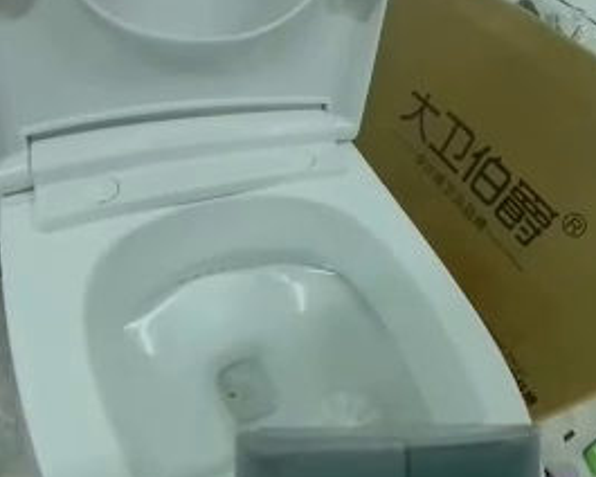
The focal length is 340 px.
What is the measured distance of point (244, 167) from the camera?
339 millimetres

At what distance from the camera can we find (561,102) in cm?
36.6

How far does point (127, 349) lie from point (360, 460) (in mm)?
313

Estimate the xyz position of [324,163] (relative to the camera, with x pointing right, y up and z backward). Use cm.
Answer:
(2.8, 8.2, -37.4)

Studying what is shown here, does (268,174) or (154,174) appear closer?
(154,174)

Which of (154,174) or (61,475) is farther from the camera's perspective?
(154,174)

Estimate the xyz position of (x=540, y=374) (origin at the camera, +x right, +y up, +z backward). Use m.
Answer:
(0.407, -0.219, -0.448)

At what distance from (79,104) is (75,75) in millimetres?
26

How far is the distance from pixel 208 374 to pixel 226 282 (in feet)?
0.443

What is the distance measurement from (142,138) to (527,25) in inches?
19.73

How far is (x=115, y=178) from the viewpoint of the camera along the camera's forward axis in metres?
0.293

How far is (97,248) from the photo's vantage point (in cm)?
26.3

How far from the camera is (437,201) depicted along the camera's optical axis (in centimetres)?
59.1

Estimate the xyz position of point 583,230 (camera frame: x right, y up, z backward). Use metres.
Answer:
(0.378, 0.027, -0.364)

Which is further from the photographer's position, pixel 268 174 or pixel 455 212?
pixel 455 212

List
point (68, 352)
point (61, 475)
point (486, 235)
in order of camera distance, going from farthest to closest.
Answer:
point (486, 235), point (68, 352), point (61, 475)

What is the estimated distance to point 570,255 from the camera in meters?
0.385

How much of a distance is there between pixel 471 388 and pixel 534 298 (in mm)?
317

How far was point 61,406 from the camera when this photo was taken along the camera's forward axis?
17.6 cm

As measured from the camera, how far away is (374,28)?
0.343m

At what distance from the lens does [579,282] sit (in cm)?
37.7

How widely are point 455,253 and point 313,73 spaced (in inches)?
15.56

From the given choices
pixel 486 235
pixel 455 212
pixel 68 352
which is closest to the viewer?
pixel 68 352
